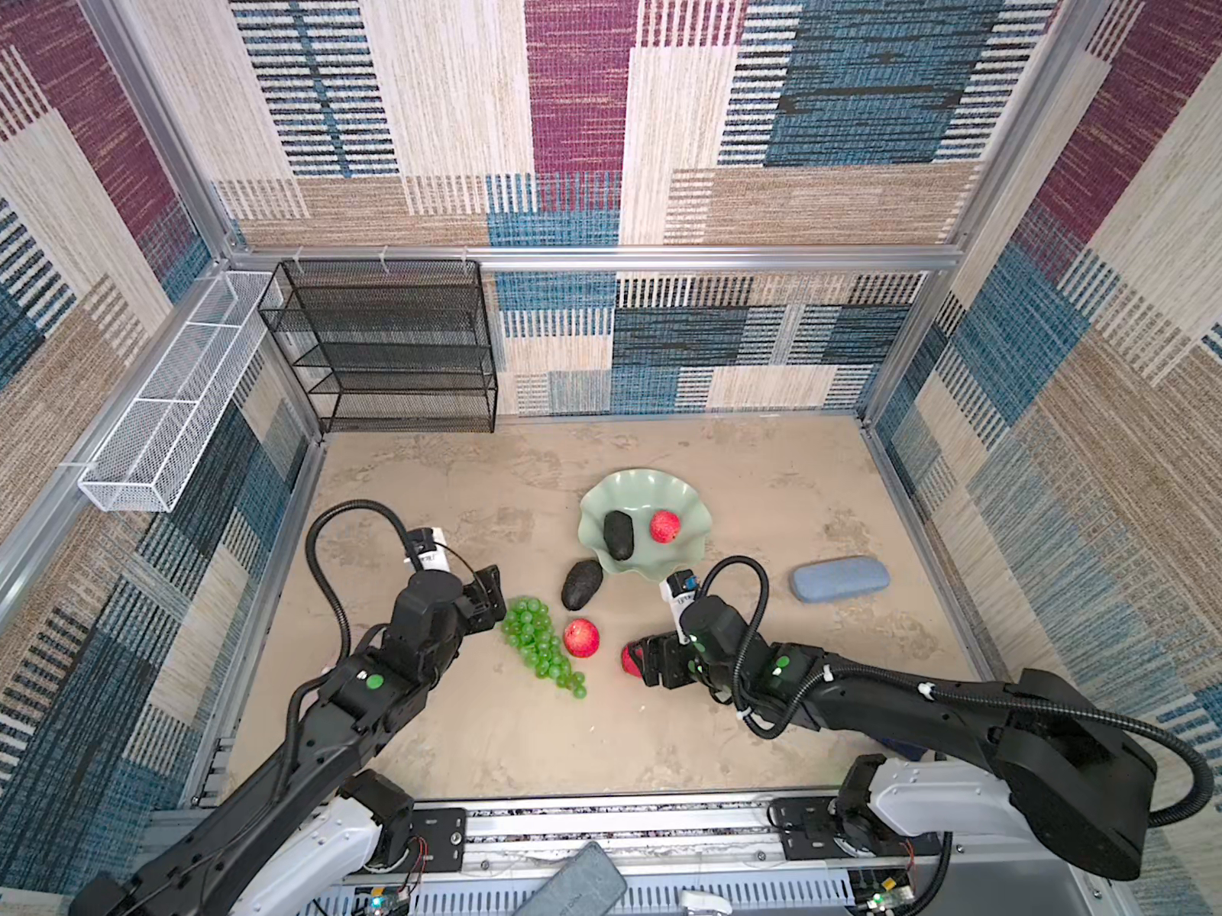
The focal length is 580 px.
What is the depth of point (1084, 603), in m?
0.756
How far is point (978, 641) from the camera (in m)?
0.962
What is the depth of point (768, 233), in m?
0.964
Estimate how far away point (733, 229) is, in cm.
95.7
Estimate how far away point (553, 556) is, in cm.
103.2
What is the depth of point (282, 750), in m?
0.497
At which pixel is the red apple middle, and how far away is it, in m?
(581, 637), 0.876 m
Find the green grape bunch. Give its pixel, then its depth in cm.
(526, 624), 88.7 cm
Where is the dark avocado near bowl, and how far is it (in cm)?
(583, 579), 93.3 cm
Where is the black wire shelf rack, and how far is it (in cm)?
(373, 346), 112.4 cm
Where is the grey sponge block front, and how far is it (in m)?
(589, 885), 0.692 m
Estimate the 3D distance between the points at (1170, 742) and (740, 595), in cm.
58.5
